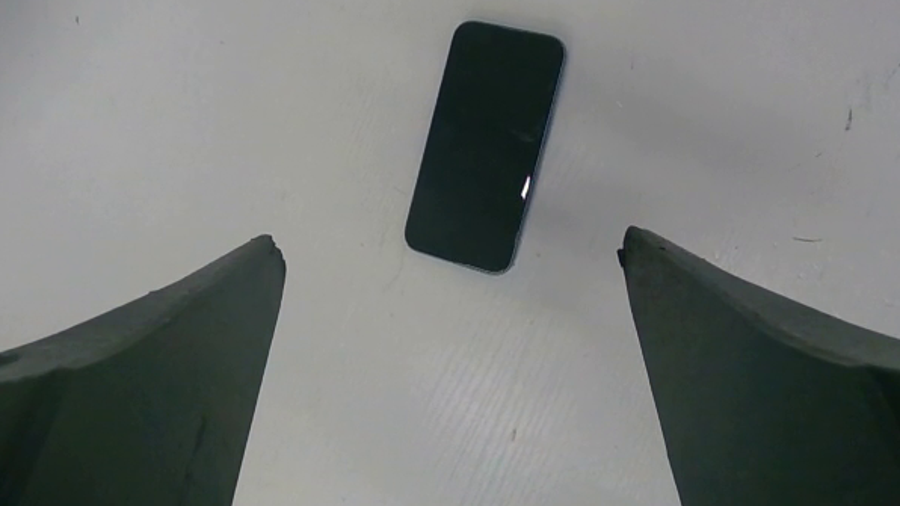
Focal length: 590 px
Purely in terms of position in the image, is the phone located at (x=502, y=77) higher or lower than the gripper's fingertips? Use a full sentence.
In the image, the phone located at (x=502, y=77) appears higher than the gripper's fingertips.
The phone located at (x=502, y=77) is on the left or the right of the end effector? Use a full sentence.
The lateral correction needed for the phone is to the right.
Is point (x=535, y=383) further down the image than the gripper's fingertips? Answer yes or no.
Yes.
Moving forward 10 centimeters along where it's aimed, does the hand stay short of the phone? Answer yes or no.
yes
